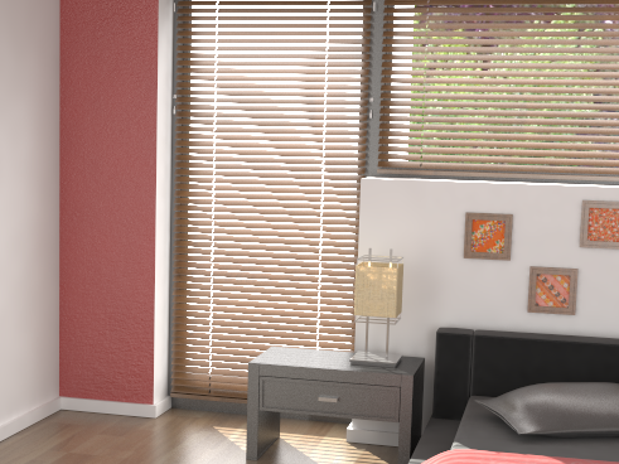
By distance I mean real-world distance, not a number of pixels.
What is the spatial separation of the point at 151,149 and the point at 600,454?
8.32 ft

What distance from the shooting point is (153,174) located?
531 centimetres

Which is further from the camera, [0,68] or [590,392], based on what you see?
[0,68]

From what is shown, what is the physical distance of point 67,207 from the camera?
542 cm

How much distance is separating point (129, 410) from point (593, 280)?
7.45 feet

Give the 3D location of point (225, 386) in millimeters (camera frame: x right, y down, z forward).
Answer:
(-419, 766, 5501)

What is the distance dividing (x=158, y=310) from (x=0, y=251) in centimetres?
88

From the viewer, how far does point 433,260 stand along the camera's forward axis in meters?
4.95

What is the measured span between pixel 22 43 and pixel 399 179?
1.78 m

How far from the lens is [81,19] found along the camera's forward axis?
17.5ft

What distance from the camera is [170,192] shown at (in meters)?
5.52

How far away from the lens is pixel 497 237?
192 inches

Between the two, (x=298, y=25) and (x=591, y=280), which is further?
(x=298, y=25)

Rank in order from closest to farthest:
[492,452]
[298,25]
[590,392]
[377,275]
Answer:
[492,452] < [590,392] < [377,275] < [298,25]

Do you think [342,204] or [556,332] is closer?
[556,332]

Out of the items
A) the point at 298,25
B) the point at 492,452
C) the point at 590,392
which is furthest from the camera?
the point at 298,25

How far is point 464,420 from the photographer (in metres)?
4.31

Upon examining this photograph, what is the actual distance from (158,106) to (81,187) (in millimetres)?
552

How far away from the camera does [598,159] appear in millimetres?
5098

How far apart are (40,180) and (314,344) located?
151 centimetres

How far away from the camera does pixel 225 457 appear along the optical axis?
4768mm

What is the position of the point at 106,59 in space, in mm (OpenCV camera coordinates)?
(-965, -816, 5317)

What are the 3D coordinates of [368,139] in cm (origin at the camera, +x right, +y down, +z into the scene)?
(28, -43, 528)
